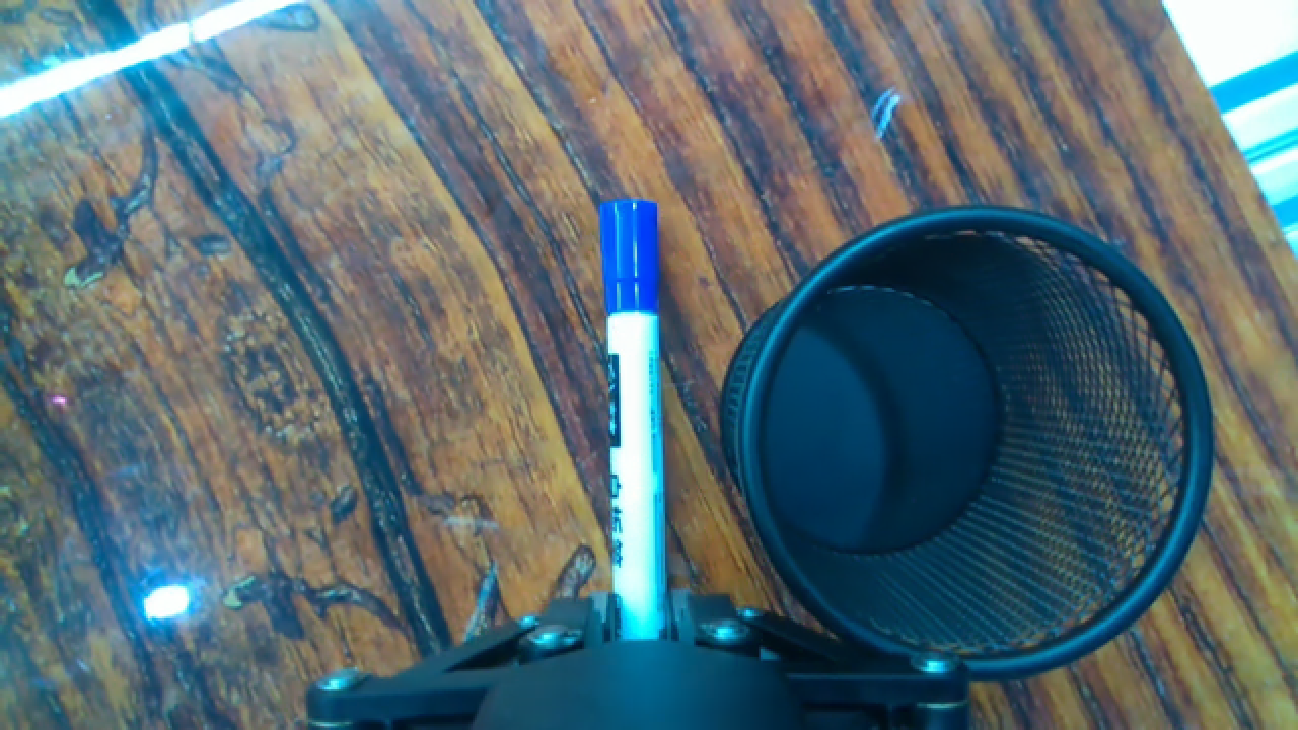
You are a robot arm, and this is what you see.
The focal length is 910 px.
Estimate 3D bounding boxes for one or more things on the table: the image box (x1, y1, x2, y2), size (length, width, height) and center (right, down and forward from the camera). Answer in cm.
- black mesh pen holder: [722, 209, 1213, 679]; [8.7, 8.7, 9.8]; [6.2, 1.6, 22.2] cm

